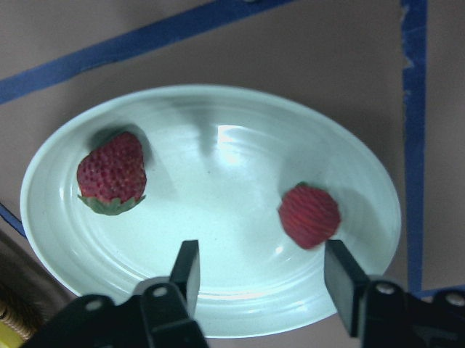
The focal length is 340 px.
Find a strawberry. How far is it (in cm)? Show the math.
Location: (110, 174)
Edge pixels: (80, 198), (142, 160)
Size in pixels = sqrt((142 - 80)**2 + (198 - 160)**2) = 73 px
True size ~ 3.3 cm
Depth = focal length * true size / size in pixels = 340 * 3.3 / 73 = 15.4 cm
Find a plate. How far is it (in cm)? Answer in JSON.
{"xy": [227, 148], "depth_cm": 16.3}
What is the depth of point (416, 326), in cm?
9.5
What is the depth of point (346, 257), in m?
0.132
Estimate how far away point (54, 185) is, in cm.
16.9
